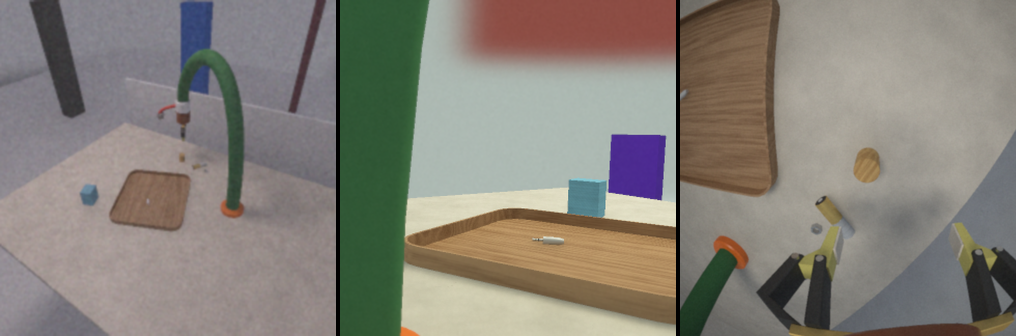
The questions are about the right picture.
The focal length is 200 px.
- the tray @ column 717, row 95 depth from viewpoint: 0.230m
- the cylinder @ column 866, row 165 compared to the nut @ column 816, row 230, nearer: The cylinder
- 3D distance between the battery @ column 834, row 216 and the cylinder @ column 866, row 165: 0.098m
- distance between the tray @ column 717, row 95 and the plug @ column 682, row 95: 0.082m
